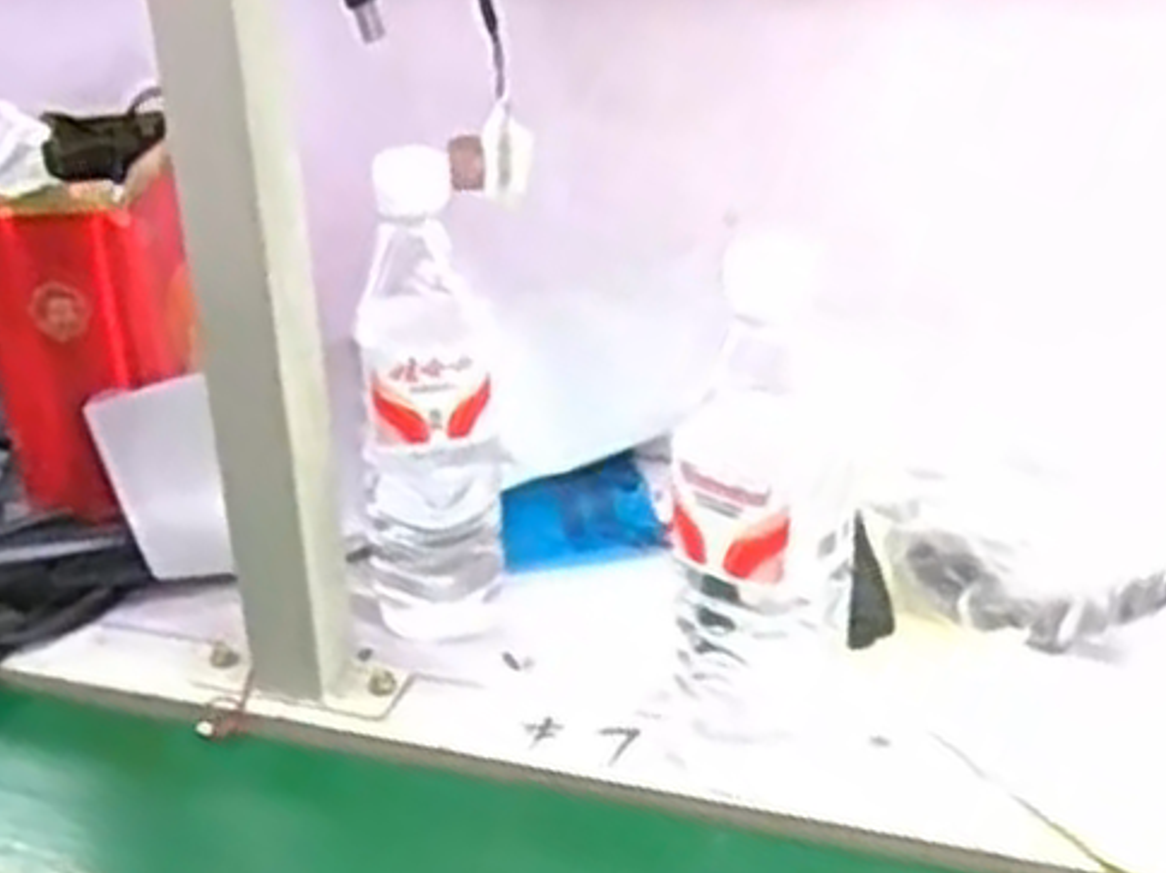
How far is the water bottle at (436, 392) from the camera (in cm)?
82.6
